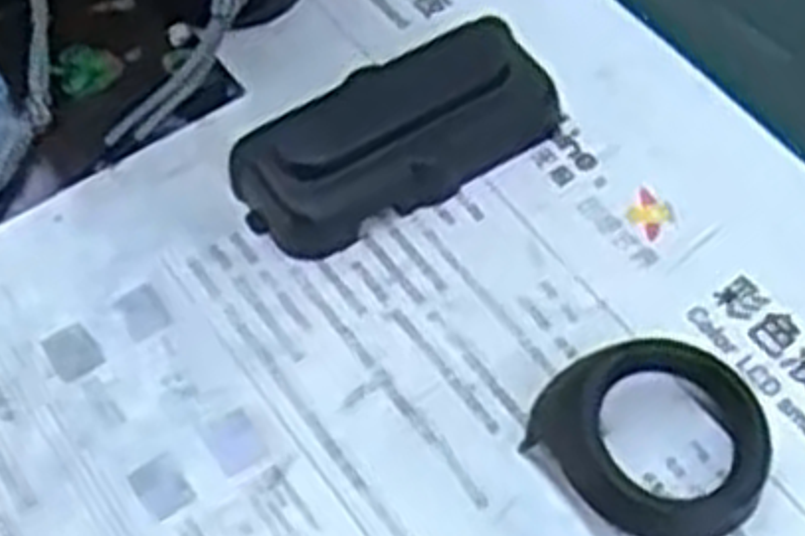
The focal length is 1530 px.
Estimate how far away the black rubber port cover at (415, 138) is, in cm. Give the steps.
Edge pixels: (246, 222), (550, 77)
Actual size ≈ 11.1 cm
Size in the image = √((550 − 246)² + (222 − 77)²) = 337 px
Distance from the camera = focal length × actual size / size in the image = 1530 × 11.1 / 337 = 50.4 cm
